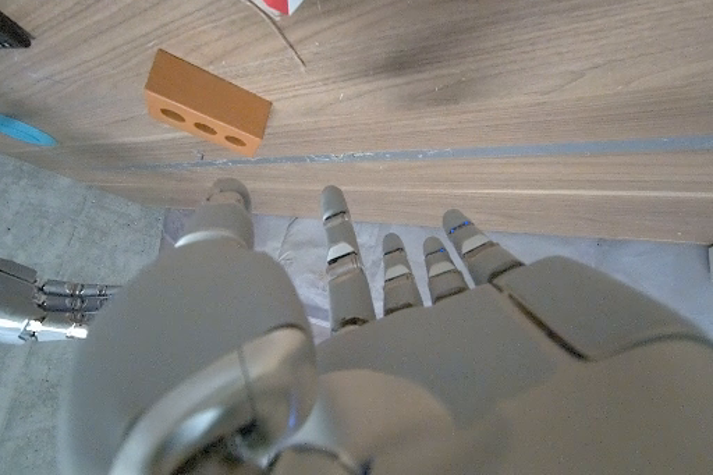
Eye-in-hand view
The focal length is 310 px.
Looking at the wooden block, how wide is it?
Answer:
Around 5.8 cm.
